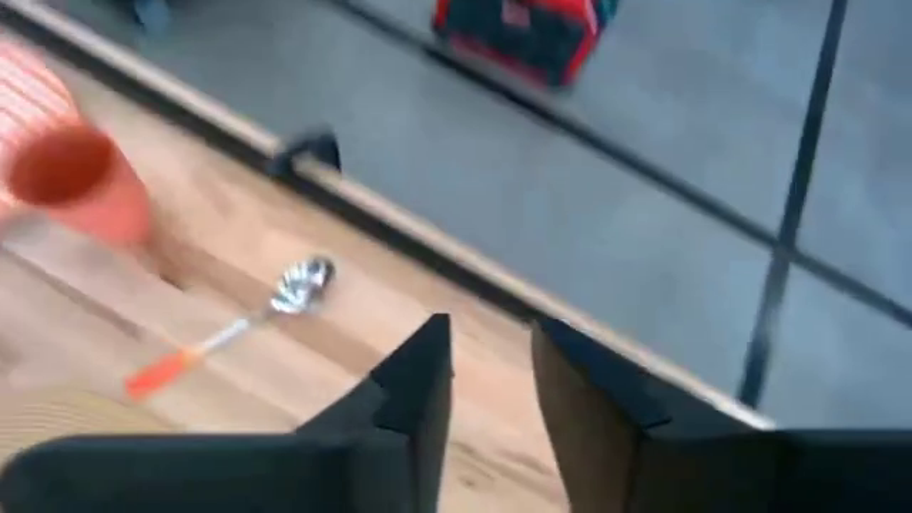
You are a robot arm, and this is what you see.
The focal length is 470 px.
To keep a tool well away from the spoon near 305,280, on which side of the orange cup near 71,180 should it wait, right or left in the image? left
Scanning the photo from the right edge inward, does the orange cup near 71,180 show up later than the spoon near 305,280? yes
